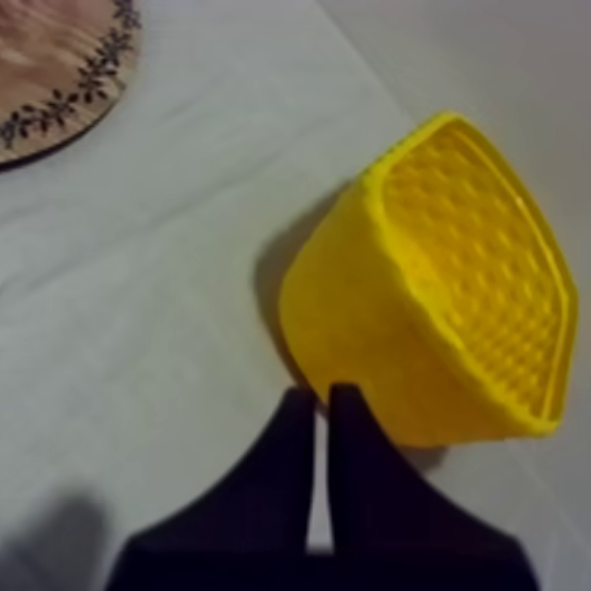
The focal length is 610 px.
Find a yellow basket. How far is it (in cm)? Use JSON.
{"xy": [378, 289], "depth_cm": 28.8}
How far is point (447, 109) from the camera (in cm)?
60.0
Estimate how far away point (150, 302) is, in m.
0.30
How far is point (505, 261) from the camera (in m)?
0.47
